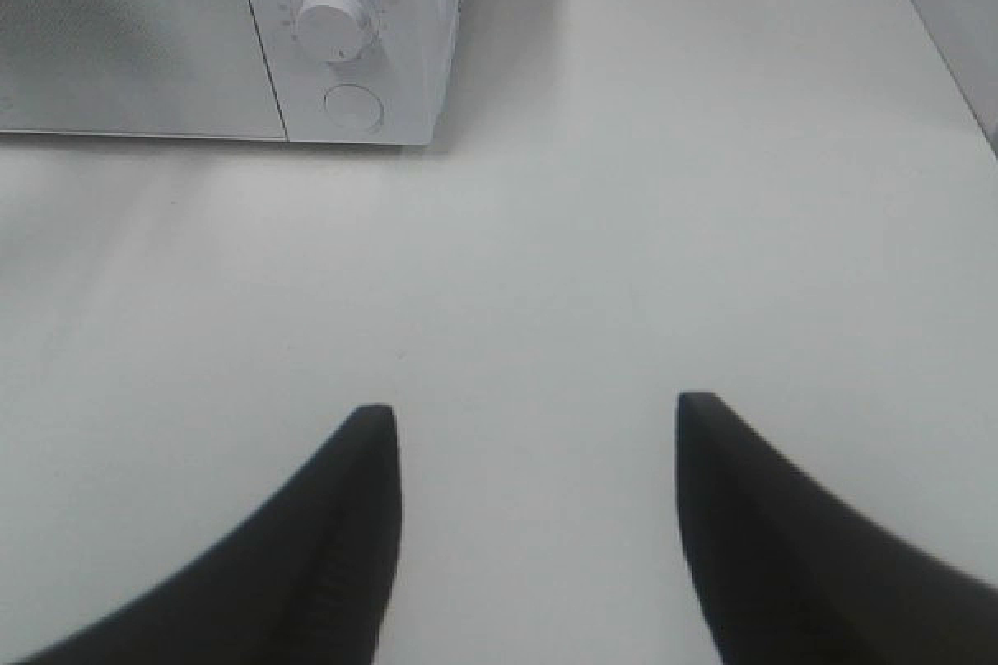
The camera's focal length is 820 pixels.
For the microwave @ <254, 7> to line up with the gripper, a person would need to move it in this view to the right.
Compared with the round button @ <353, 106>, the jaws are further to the right in the image.
